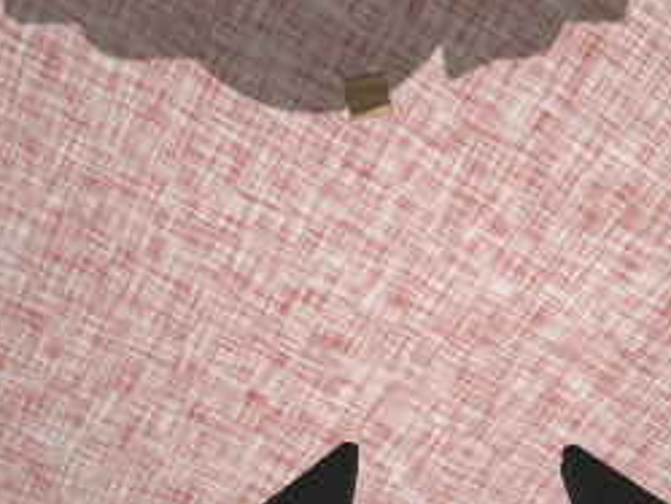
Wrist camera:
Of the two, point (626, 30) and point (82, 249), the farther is point (82, 249).
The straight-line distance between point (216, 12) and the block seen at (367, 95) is 3.8 inches.
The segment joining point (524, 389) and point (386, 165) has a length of 7.0 inches.
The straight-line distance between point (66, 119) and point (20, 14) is 2.3 inches.
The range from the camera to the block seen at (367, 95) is 15.5 inches.
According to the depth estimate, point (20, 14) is 16.3 inches from the camera.
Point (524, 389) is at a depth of 17.7 inches.
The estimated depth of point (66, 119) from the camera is 16.9 inches.
